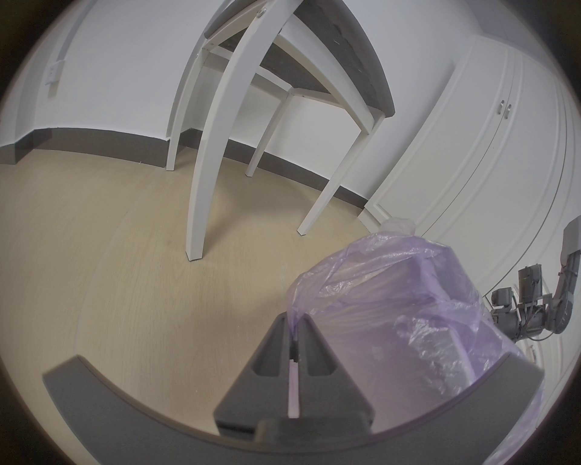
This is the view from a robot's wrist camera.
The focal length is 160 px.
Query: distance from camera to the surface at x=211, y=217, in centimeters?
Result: 37.3 cm.
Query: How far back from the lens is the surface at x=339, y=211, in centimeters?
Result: Around 91.8 cm.
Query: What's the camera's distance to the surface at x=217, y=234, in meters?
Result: 0.342 m, roughly.
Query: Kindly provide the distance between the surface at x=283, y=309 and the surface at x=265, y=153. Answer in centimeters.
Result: Best guess: 74.7 cm.
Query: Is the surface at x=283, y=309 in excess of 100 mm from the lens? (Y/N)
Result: Y
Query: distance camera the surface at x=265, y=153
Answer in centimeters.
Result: It's roughly 76.2 cm from the lens.
